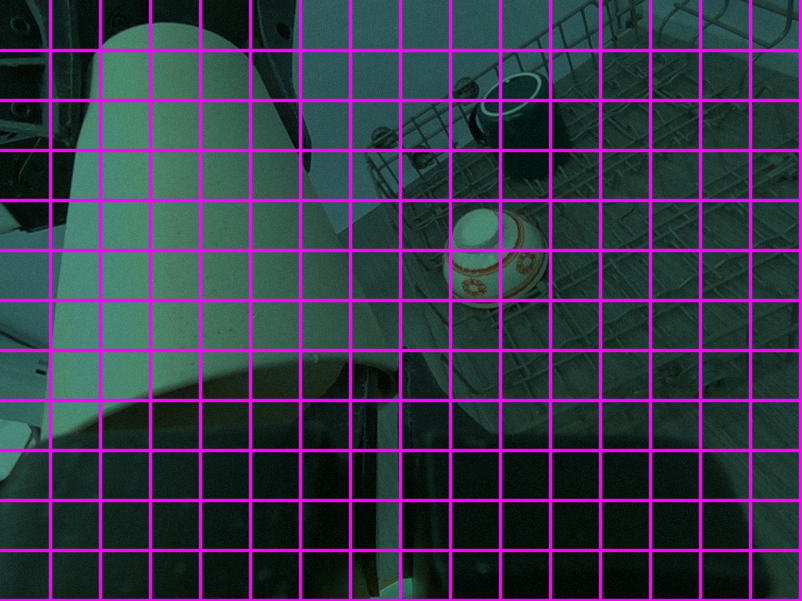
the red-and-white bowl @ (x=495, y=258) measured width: 4 inches.
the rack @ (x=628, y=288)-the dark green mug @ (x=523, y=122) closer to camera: The rack.
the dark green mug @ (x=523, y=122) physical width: 3 inches.
